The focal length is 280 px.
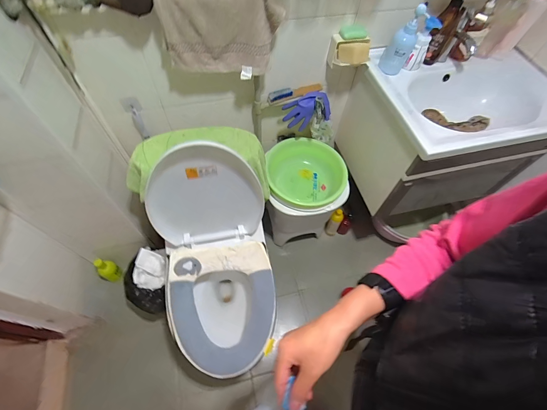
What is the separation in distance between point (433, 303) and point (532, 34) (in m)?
1.210

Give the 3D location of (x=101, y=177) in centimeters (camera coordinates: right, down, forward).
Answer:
(-59.4, -9.4, 96.7)

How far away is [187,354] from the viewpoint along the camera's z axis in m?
0.864

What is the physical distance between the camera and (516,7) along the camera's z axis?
91.1cm

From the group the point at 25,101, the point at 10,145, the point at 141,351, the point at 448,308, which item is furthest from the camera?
the point at 141,351

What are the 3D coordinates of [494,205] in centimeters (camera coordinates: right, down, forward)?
(24.6, 0.1, 31.3)

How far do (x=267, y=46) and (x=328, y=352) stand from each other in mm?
828

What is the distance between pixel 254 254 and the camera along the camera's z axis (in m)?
1.031

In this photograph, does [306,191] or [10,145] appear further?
[306,191]

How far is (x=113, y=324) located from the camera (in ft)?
4.235

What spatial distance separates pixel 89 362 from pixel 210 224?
32.18 inches

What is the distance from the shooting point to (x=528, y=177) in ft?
3.605

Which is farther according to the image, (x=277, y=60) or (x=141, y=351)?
(x=141, y=351)

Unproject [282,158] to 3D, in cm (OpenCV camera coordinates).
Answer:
(4.0, -20.6, 123.1)

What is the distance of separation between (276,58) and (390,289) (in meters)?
0.899

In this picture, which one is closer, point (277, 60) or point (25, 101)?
point (25, 101)

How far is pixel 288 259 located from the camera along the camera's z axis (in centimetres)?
148.6

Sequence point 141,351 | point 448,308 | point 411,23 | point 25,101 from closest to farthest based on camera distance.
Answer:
point 448,308, point 25,101, point 411,23, point 141,351

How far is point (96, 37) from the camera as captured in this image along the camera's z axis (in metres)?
0.771

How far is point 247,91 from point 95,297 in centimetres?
113.2

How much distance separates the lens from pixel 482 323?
0.214 metres

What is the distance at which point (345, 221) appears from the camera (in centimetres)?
144.5

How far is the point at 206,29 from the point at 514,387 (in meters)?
0.898
